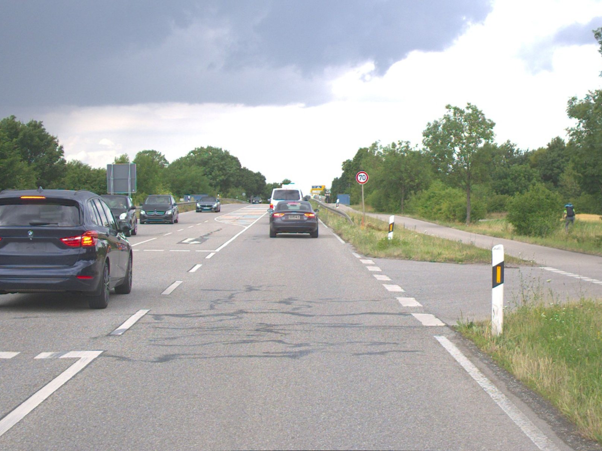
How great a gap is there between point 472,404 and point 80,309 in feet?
29.6

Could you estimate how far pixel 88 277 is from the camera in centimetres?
1696

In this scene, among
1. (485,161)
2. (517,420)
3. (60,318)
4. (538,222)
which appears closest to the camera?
(517,420)

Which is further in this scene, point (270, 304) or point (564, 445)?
point (270, 304)

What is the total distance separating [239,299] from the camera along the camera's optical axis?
1935 cm

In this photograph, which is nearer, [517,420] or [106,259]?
[517,420]

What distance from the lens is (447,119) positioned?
2706 inches

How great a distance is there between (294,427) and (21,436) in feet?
5.91

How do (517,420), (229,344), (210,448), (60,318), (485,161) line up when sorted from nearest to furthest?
(210,448)
(517,420)
(229,344)
(60,318)
(485,161)

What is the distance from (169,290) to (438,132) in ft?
160

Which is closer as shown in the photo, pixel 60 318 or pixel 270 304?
pixel 60 318

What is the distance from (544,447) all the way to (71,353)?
20.0ft

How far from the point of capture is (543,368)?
36.3ft

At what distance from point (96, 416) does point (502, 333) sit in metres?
6.17

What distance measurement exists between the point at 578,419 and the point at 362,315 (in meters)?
8.27

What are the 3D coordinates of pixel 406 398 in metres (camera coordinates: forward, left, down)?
(10.00, -0.82, 1.33)

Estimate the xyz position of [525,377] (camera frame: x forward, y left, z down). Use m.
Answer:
(10.86, -1.89, 1.27)

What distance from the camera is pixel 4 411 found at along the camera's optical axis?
9.22m

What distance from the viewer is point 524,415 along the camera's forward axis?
9232 millimetres

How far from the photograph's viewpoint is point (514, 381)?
10930 mm

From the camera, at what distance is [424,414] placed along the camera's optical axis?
9.28 m

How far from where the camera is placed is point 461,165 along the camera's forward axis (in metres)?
67.2

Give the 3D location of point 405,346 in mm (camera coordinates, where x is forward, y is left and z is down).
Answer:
(13438, -1094, 1259)
